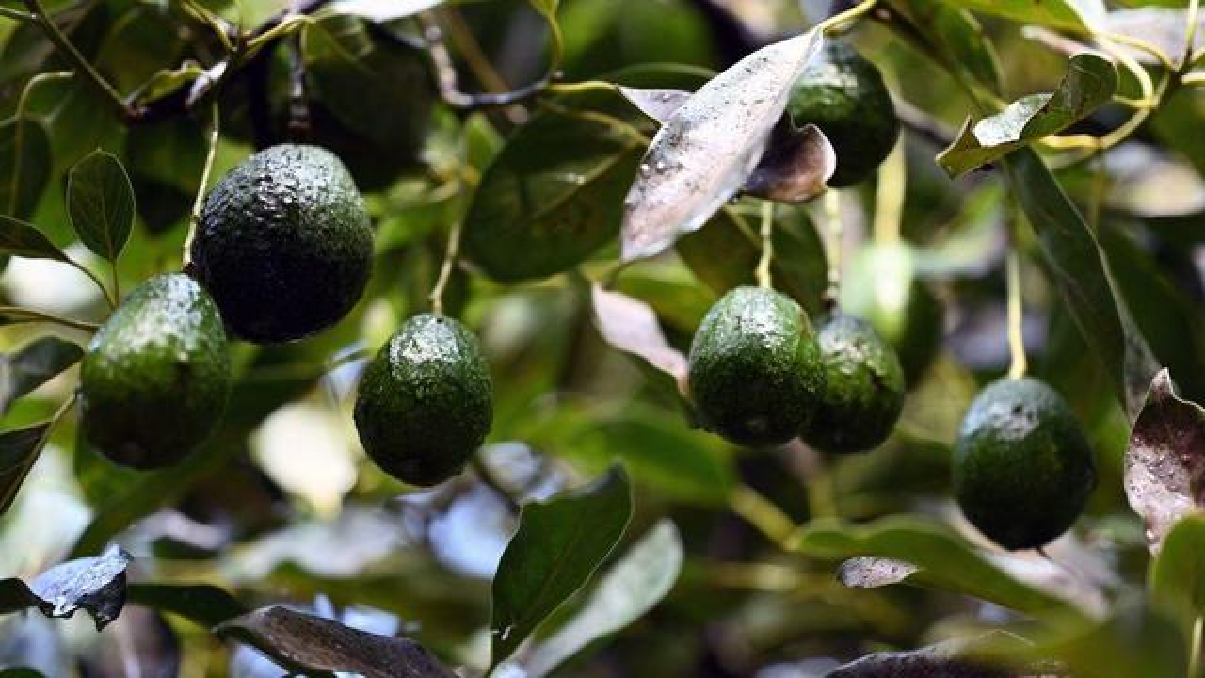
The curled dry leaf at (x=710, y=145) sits 43.5in from the camera.
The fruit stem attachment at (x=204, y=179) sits 46.6in from the camera.
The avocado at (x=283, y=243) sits 45.7in from the camera.
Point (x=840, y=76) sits 50.2in from the camera.
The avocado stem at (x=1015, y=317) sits 56.3in from the camera.
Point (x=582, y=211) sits 55.0in from the camera.
